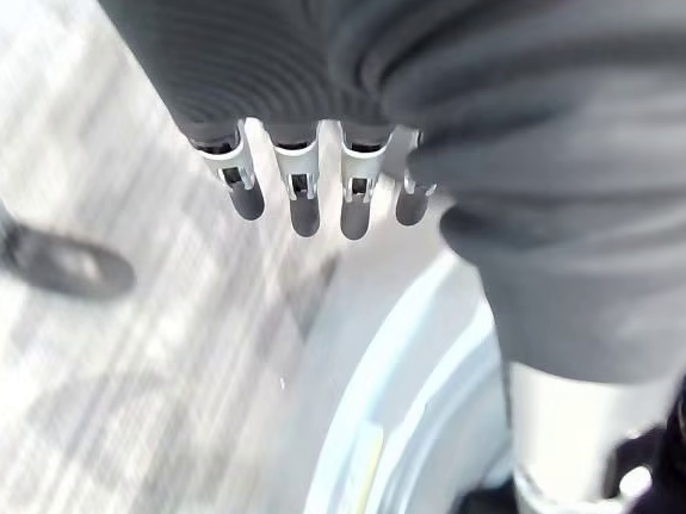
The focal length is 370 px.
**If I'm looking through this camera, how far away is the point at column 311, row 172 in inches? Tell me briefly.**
Estimated at 5.9 in.

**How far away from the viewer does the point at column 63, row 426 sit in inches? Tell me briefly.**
That's 15.2 in.

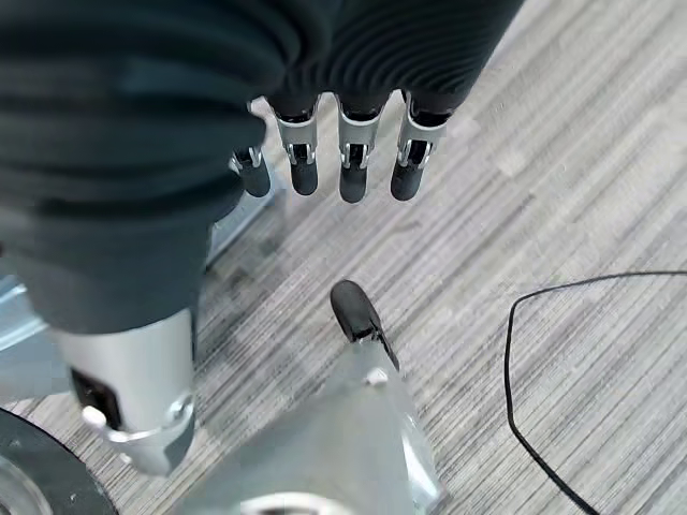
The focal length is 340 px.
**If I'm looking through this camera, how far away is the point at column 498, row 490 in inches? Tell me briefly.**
Estimated at 20.4 in.

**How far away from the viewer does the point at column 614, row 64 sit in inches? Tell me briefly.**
That's 24.0 in.

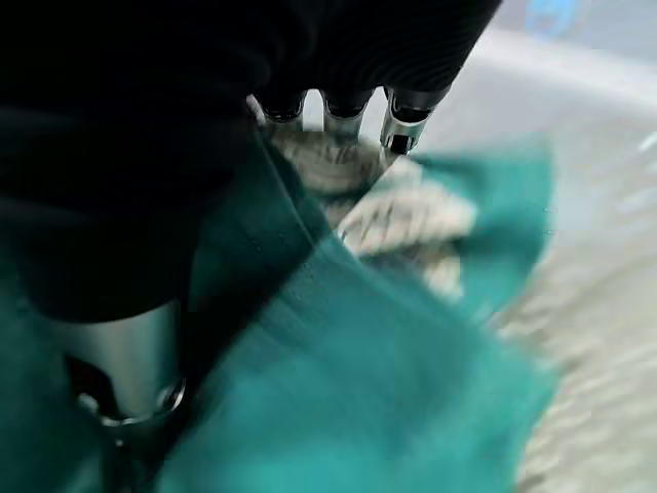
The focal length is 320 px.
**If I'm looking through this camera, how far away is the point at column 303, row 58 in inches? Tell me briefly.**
Estimated at 2.7 in.

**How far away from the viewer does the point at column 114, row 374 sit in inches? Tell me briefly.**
That's 2.9 in.

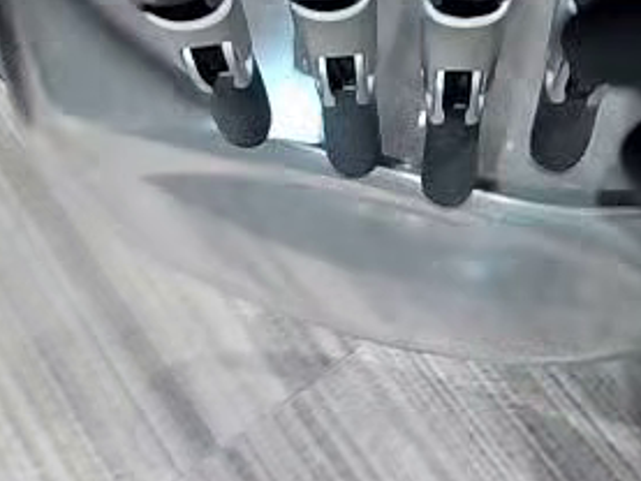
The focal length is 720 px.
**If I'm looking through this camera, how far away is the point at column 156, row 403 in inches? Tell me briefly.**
Estimated at 26.3 in.

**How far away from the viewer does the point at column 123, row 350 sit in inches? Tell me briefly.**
That's 27.3 in.

